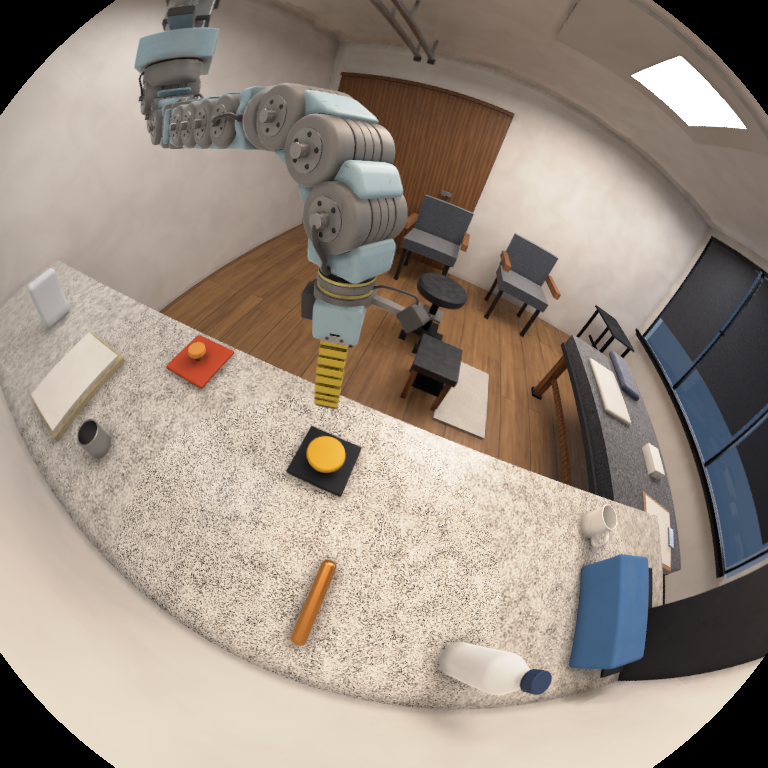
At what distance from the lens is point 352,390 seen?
70.47 inches

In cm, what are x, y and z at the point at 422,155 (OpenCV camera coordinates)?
(42.8, -253.9, 240.0)

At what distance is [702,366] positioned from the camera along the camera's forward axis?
60.86 inches

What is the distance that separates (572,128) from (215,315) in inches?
155.39

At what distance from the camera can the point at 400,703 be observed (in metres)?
0.24

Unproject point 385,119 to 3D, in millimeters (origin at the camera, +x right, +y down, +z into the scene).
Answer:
(17, -2948, 2169)

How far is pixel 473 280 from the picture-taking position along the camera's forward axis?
332.6 cm

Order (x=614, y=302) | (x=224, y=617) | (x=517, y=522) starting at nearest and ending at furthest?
(x=224, y=617), (x=517, y=522), (x=614, y=302)

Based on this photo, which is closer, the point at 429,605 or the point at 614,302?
the point at 429,605

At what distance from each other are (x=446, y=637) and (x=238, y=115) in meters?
0.80

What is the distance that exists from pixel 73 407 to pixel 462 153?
3.54 meters

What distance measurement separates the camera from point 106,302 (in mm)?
594

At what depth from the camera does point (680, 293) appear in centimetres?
196.3

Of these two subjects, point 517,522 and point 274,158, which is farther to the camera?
point 274,158

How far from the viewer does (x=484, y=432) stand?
1.80 metres

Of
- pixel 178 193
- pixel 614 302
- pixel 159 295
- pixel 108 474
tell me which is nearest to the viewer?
pixel 108 474

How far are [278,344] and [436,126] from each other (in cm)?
282.4

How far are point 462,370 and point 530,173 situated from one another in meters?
2.38

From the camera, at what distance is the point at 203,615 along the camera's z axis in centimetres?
27.2

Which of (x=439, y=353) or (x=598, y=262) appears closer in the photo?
(x=439, y=353)

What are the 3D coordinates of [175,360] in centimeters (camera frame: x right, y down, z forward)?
(-49.5, -5.6, 54.2)

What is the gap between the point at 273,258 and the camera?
2.62 meters

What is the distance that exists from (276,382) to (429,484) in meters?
0.39
